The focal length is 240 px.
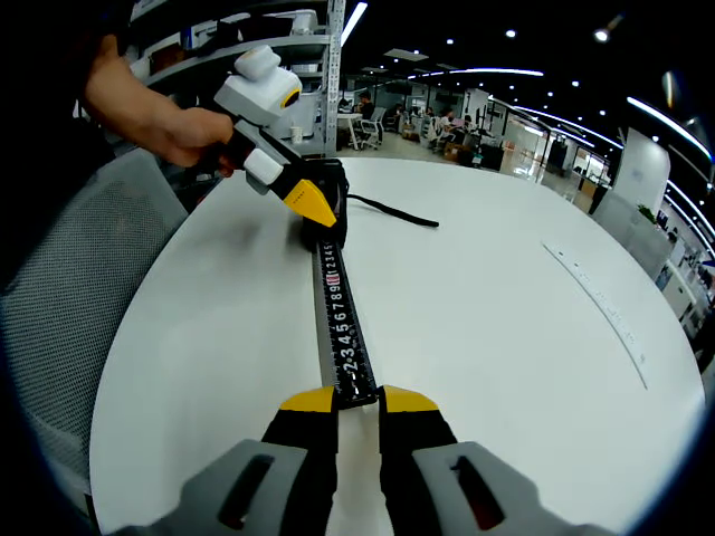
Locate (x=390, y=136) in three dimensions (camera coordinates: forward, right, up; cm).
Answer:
(505.5, 70.2, 340.0)

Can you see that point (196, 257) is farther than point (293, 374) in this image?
Yes

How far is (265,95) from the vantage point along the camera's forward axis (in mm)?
153

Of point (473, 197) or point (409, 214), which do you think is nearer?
point (409, 214)

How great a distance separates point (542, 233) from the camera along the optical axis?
34.0 centimetres

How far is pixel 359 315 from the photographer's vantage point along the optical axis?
0.184m

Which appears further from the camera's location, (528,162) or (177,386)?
(528,162)

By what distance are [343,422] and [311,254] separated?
16.8 cm

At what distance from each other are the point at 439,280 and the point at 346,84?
6.383 meters

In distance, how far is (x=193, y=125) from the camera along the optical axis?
5.14 inches

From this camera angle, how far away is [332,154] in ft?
3.122

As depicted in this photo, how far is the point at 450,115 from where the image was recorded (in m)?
4.287

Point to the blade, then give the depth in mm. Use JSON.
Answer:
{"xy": [341, 324], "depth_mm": 153}

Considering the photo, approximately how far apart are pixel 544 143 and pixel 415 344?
6294 millimetres

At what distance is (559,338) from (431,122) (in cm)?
532.5

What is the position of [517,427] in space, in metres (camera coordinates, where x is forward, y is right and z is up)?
(0.111, 0.108, -0.105)

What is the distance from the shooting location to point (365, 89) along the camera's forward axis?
181.01 inches

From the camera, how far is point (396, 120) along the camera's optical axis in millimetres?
5044
